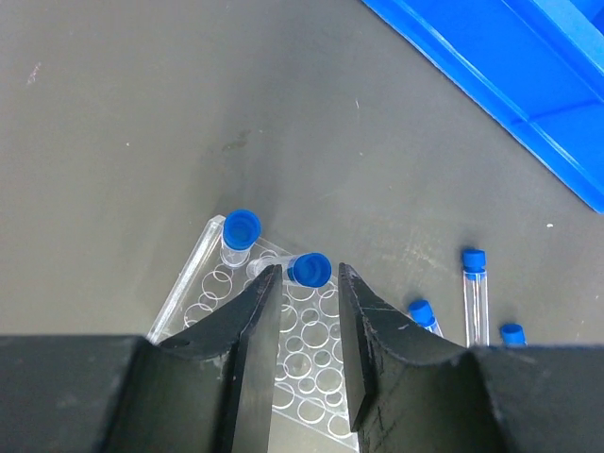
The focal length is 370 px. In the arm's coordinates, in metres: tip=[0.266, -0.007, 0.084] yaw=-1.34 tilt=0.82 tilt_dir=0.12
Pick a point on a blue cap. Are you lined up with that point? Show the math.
Blue cap: at (311, 269)
Spot straight below the gripper: (309, 274)
Offset right in the image: about -0.001 m
Offset up in the image: about 0.004 m
Image right, in the arm's axes = (cos(yaw), sin(yaw)) = (cos(-1.34), sin(-1.34)) = (0.229, -0.973)
Image up, in the arm's axes = (-sin(yaw), cos(yaw)) = (0.973, 0.229)
Move = offset right * image right + offset up * image up = -0.001 * (0.229, -0.973) + 0.004 * (0.973, 0.229) = (0.004, 0.002) m
Target = tip + move = (0.266, -0.007) + (0.004, 0.002) = (0.270, -0.005) m
Distance to move = sqrt(0.004^2 + 0.002^2) = 0.004 m
Lined up (within 0.02 m)? 0.004 < 0.02, so yes
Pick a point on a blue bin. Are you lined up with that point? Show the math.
Blue bin: at (525, 57)
Spot straight below the gripper: (309, 274)
Offset right in the image: about 0.100 m
Offset up in the image: about 0.095 m
Image right, in the arm's axes = (cos(yaw), sin(yaw)) = (cos(-1.34), sin(-1.34)) = (0.229, -0.973)
Image up, in the arm's axes = (-sin(yaw), cos(yaw)) = (0.973, 0.229)
Move = offset right * image right + offset up * image up = 0.100 * (0.229, -0.973) + 0.095 * (0.973, 0.229) = (0.115, -0.076) m
Target = tip + move = (0.266, -0.007) + (0.115, -0.076) = (0.381, -0.083) m
Distance to move = sqrt(0.115^2 + (-0.076)^2) = 0.138 m
Lined up (within 0.02 m)? 0.138 >= 0.02, so no
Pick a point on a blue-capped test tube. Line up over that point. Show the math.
Blue-capped test tube: at (475, 259)
Spot straight below the gripper: (309, 274)
Offset right in the image: about 0.106 m
Offset up in the image: about -0.004 m
Image right, in the arm's axes = (cos(yaw), sin(yaw)) = (cos(-1.34), sin(-1.34)) = (0.229, -0.973)
Image up, in the arm's axes = (-sin(yaw), cos(yaw)) = (0.973, 0.229)
Move = offset right * image right + offset up * image up = 0.106 * (0.229, -0.973) + (-0.004) * (0.973, 0.229) = (0.020, -0.104) m
Target = tip + move = (0.266, -0.007) + (0.020, -0.104) = (0.286, -0.111) m
Distance to move = sqrt(0.020^2 + (-0.104)^2) = 0.106 m
Lined up already (within 0.02 m)? 0.106 >= 0.02, so no
